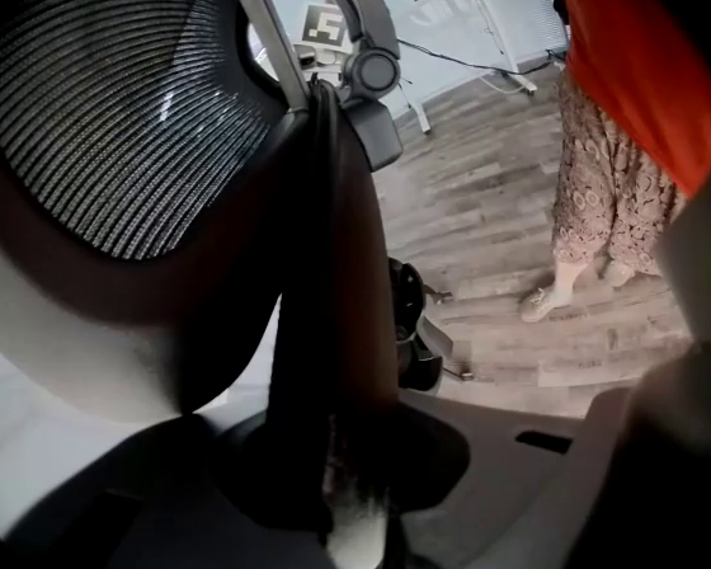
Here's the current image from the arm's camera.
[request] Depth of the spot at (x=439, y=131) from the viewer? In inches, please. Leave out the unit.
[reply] 49.4
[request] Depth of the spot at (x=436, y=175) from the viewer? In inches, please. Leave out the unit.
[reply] 46.6
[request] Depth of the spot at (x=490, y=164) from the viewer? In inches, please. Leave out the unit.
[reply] 36.9
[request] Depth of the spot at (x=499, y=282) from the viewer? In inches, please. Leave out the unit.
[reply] 31.0
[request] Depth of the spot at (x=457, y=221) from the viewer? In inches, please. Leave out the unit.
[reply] 39.7
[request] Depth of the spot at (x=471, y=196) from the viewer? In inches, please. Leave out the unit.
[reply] 38.7
